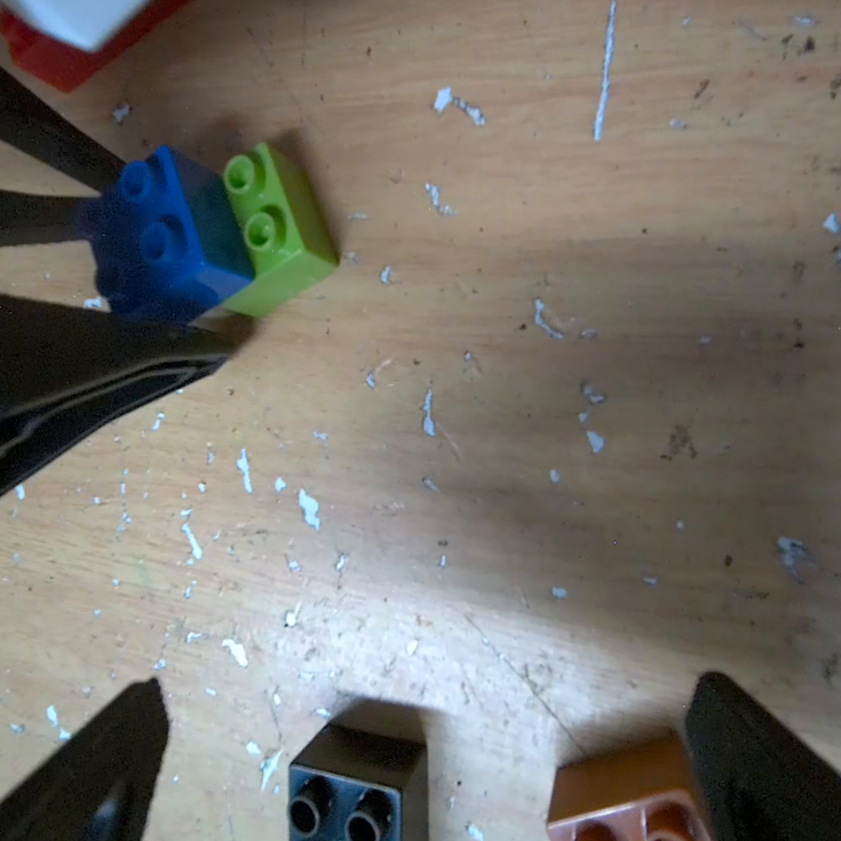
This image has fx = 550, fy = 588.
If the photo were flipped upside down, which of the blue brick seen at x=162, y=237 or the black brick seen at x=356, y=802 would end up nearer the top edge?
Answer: the black brick
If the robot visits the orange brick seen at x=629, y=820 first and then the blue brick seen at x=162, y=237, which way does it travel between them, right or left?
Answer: left
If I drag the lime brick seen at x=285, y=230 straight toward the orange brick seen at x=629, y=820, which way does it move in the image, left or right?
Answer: right
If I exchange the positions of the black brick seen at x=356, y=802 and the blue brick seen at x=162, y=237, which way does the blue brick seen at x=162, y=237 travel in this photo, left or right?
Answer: right
